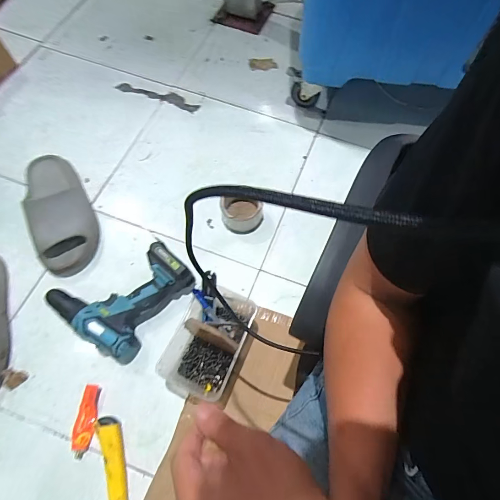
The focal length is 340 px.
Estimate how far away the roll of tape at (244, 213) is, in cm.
74.3
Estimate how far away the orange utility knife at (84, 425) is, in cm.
58.3
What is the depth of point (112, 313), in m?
0.61
